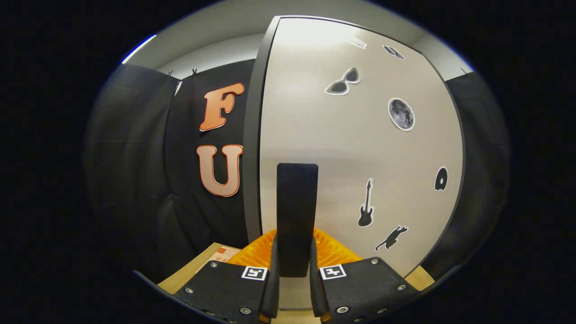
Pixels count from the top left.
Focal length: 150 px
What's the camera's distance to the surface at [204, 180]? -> 66.7 centimetres
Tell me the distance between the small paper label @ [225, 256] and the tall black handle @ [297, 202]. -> 58.4 centimetres
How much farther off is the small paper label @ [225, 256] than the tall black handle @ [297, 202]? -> 34.4 centimetres
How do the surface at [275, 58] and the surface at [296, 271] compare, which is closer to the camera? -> the surface at [296, 271]
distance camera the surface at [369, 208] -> 14.3 centimetres
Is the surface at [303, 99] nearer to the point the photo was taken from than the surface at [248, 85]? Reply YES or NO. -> YES
